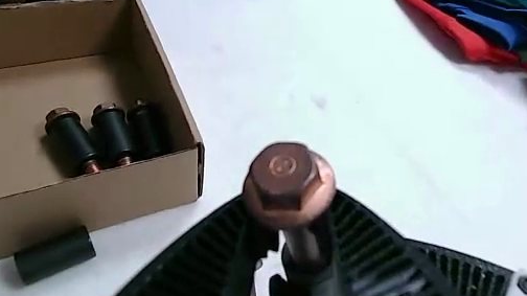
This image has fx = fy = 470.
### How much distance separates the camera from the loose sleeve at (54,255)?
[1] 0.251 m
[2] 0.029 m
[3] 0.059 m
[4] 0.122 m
[1]

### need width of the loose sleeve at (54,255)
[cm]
1.8 cm

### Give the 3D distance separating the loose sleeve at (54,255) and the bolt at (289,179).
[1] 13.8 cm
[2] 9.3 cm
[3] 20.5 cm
[3]

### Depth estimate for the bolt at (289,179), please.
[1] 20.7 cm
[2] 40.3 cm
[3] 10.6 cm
[3]

